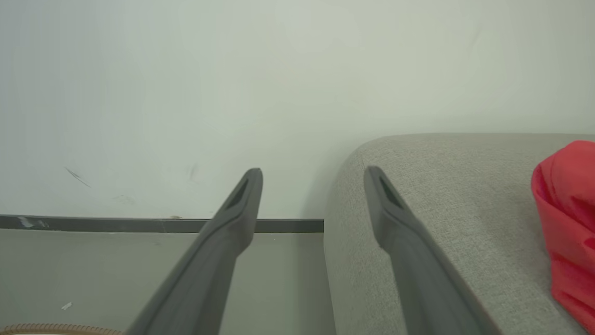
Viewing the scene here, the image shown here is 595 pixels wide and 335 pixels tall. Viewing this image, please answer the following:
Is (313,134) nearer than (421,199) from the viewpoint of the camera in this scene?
No

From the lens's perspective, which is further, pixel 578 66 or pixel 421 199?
pixel 578 66

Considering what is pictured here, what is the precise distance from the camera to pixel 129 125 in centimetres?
47.2

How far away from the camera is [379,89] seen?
438mm

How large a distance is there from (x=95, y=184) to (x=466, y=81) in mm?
769

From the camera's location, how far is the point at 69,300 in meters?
0.490

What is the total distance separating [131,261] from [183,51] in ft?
1.552

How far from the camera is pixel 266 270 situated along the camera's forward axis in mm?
570

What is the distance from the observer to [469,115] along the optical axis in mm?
468

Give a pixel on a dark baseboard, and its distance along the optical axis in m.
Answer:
(123, 223), 0.624 m

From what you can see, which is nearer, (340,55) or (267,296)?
(340,55)

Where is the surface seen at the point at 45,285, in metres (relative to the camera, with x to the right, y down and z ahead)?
(-0.526, 0.247, 0.509)

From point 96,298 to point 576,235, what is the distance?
71.1 cm

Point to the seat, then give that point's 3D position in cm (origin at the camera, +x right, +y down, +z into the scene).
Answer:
(460, 199), at (16.7, 3.3, 25.8)

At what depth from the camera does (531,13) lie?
0.364 metres

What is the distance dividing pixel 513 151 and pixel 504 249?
0.625ft

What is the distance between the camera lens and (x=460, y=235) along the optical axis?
0.225 meters

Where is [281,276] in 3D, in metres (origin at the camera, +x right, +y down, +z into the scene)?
(-0.033, 0.239, 0.561)

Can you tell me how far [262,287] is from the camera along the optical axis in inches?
21.15
